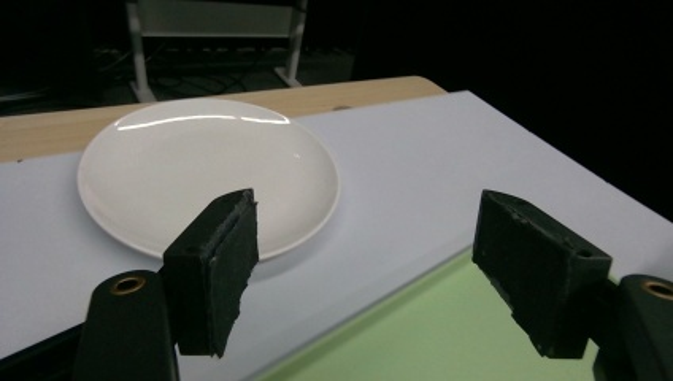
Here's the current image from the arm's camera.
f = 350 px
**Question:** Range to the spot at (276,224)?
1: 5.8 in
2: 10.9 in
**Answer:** 2: 10.9 in

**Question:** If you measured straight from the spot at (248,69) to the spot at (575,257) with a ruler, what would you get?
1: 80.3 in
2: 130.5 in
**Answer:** 1: 80.3 in

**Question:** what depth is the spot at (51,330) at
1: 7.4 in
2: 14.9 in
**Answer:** 1: 7.4 in

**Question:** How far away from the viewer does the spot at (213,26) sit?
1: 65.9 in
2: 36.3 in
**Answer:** 1: 65.9 in

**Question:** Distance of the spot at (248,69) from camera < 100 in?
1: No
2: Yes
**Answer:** 2: Yes

